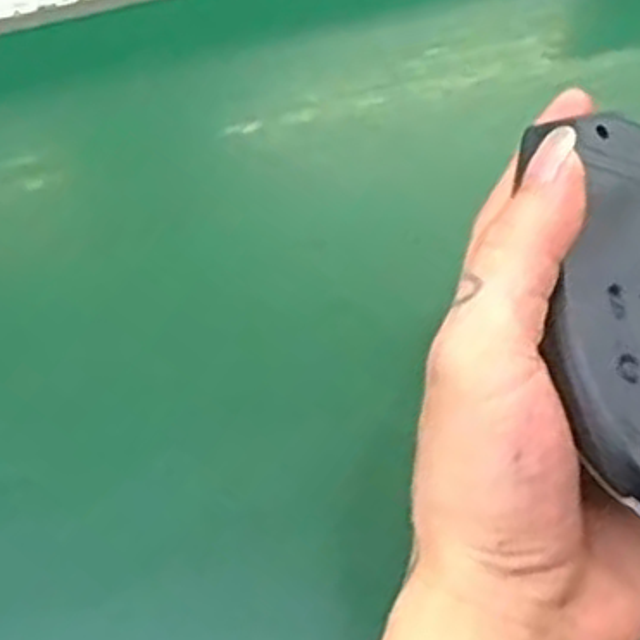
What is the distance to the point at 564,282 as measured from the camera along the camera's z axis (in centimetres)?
26.5

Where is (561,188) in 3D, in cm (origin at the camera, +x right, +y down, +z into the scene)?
(5.7, -3.2, 25.9)

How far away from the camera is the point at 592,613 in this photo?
0.27m

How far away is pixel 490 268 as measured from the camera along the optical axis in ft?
0.85

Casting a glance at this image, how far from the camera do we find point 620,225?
0.28m

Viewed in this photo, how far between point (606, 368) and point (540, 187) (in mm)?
45

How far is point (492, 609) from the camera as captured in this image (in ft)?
0.84

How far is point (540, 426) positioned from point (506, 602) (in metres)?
0.04

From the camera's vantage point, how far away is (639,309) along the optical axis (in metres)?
0.28

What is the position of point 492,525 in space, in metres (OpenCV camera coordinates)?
(0.039, 0.046, 0.252)

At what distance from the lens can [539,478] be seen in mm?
252

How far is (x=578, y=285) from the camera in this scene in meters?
0.27

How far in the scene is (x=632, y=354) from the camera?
0.873 feet

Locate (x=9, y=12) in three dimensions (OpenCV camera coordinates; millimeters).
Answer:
(-135, -133, 452)
